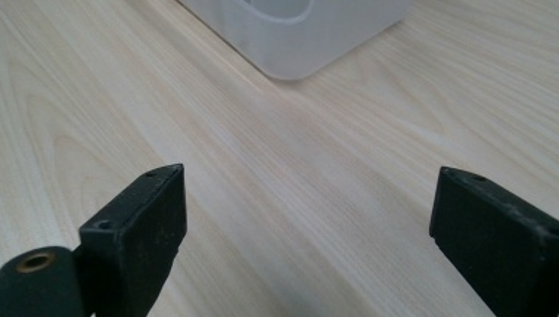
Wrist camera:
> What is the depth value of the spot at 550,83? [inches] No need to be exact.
8in
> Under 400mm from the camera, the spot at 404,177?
yes
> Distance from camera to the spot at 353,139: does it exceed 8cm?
yes
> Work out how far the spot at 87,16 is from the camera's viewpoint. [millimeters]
245mm
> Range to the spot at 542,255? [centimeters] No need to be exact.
6cm
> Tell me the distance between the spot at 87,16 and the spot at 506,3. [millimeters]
326mm
